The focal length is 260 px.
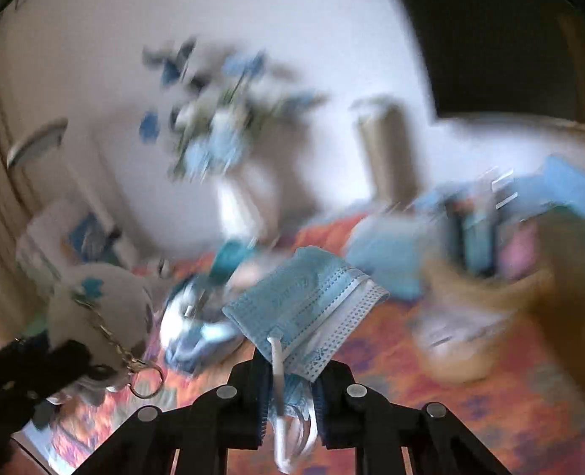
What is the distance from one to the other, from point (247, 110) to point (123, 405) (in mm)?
463

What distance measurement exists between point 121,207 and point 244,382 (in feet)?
2.116

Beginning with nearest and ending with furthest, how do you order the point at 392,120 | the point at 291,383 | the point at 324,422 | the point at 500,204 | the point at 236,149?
the point at 324,422 < the point at 291,383 < the point at 500,204 < the point at 236,149 < the point at 392,120

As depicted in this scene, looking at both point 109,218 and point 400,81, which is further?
point 109,218

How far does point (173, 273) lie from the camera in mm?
491

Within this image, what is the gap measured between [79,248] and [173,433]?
2.084 feet

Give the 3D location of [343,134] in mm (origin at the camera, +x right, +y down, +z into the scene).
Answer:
(91, -188, 440)

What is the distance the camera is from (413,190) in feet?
1.548

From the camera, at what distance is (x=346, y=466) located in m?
0.136

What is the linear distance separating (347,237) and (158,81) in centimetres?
46.2

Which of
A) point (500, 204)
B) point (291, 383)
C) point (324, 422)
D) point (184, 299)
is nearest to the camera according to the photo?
point (324, 422)

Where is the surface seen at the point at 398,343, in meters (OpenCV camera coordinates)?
(0.103, 0.099, 0.220)

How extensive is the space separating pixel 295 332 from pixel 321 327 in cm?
1.0

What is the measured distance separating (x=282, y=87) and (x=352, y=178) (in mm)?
215

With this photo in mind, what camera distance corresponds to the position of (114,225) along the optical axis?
524mm

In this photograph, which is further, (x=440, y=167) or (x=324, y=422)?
(x=440, y=167)

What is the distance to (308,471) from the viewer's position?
0.140 m

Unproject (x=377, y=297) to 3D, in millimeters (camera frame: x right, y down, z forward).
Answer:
(37, 25, 105)

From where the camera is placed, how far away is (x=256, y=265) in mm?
327

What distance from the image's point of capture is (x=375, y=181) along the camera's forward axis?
17.22 inches

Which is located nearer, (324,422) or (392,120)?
(324,422)

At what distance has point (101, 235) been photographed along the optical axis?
0.543 meters

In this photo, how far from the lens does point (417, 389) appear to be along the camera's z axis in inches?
6.80
